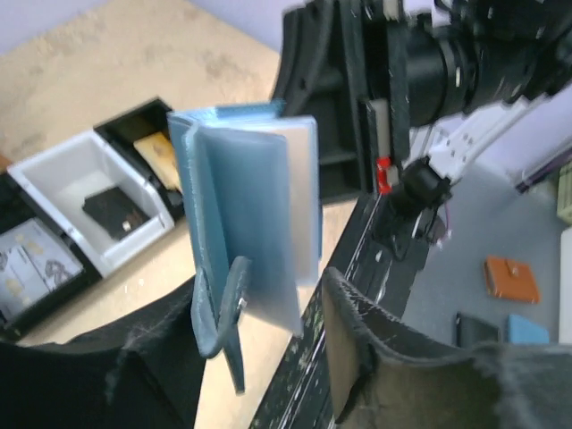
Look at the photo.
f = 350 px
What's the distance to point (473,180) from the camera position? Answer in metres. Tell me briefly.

About 0.799 metres from the camera.

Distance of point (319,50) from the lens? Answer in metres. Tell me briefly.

Approximately 0.157 metres.

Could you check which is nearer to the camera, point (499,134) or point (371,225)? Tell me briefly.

It looks like point (499,134) is nearer.

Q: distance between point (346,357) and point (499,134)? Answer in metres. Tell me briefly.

Best guess: 0.516 metres.

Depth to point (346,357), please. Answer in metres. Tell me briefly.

Depth: 0.086 metres.

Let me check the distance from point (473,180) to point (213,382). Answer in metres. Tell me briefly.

Just about 0.695 metres.

